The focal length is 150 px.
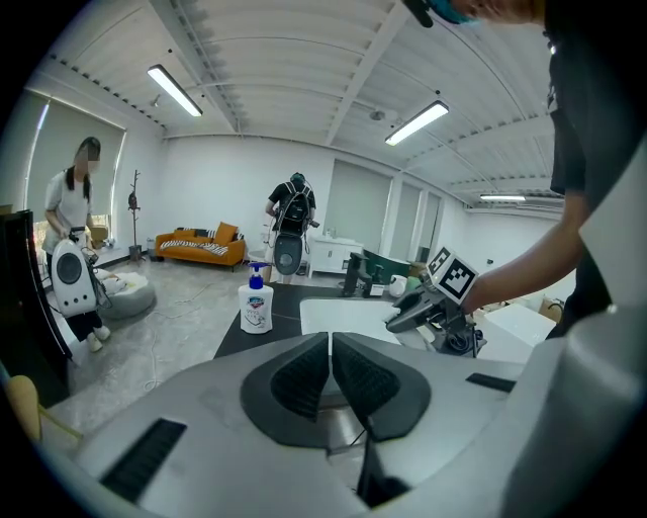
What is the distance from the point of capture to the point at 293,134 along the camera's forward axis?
8.338ft

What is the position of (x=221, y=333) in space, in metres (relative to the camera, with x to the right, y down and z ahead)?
(-0.948, 0.678, 1.144)

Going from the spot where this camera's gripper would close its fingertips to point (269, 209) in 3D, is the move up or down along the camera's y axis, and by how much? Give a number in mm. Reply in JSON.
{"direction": "up", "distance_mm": 607}

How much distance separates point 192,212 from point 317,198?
9.006ft

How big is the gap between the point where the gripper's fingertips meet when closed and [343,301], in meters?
0.517

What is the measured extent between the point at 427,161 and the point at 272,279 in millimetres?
3739

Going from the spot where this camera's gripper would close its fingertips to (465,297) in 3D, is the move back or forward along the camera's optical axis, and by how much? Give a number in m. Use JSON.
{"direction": "forward", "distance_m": 0.095}

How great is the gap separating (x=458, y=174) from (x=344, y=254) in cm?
342.3

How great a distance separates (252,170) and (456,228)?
19.098 ft

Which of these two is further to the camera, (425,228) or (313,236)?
(425,228)

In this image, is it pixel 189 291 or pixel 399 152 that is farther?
pixel 399 152

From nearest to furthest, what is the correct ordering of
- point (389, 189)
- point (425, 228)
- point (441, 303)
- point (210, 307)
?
point (441, 303) → point (210, 307) → point (389, 189) → point (425, 228)

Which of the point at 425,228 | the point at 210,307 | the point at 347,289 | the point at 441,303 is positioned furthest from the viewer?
the point at 425,228

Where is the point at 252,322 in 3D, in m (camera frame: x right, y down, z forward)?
(-0.171, 0.146, 0.316)

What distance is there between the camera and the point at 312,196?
5.634ft

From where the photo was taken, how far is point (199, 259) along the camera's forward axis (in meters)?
2.281

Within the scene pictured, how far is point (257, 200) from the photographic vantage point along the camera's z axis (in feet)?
9.414

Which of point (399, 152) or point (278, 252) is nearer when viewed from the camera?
point (278, 252)

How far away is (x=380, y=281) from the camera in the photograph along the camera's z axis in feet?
2.187

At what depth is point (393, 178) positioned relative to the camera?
3381 mm

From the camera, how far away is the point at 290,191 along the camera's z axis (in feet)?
5.053

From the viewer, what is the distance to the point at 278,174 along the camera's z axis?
2.836 metres

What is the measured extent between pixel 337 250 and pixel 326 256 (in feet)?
0.813

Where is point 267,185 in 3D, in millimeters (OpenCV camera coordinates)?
(-1214, -1501, 2843)

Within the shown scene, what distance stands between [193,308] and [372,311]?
1.850 meters

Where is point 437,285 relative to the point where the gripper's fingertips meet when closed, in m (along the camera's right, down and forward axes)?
(0.175, -0.008, 0.109)

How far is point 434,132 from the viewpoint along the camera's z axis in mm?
1678
